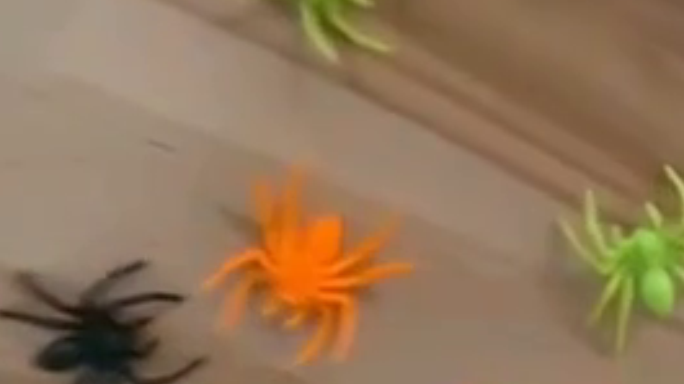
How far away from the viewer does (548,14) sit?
0.468ft

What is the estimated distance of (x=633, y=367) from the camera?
0.150 m

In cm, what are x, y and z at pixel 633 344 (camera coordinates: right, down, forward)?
(5.4, 2.8, 14.9)

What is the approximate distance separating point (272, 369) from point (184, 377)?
0.016 metres

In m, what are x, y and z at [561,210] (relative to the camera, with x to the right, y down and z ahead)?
(0.039, 0.003, 0.147)

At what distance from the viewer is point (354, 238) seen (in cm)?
15.2

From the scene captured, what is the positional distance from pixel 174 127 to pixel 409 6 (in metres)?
0.045

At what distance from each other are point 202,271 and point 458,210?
0.152ft

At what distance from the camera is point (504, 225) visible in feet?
0.489

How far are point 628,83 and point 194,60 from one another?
0.240 ft

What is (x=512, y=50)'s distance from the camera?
0.144m

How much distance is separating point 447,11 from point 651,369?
2.96 inches

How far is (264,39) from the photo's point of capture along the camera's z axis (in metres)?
0.149

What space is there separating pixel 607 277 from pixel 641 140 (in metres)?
0.026

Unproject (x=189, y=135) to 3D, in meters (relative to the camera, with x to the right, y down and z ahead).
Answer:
(-0.024, -0.009, 0.153)

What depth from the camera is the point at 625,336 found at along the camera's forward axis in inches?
5.88

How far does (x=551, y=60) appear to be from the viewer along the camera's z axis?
0.472 ft

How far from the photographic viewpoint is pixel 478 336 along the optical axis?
0.153 meters
